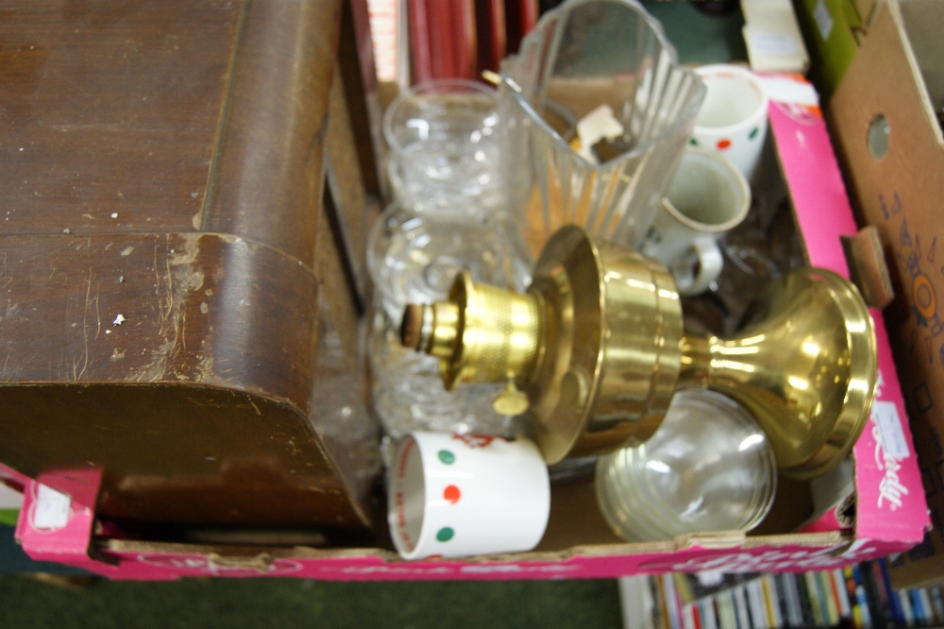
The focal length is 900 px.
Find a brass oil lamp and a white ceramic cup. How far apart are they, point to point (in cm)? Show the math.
Brass oil lamp: pixel (643, 354), depth ≈ 49.2 cm
White ceramic cup: pixel (465, 496), depth ≈ 52.8 cm
Difference across the image ≈ 13.0 cm
Depth difference = 52.8 - 49.2 = 3.6 cm
Total distance = √(difference across the image² + depth difference²) = √(13.0² + 3.6²) = 13.5 cm
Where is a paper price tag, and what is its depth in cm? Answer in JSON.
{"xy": [890, 430], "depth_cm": 53.6}
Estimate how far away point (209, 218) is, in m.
0.411
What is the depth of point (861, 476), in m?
0.522
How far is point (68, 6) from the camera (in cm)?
46.8
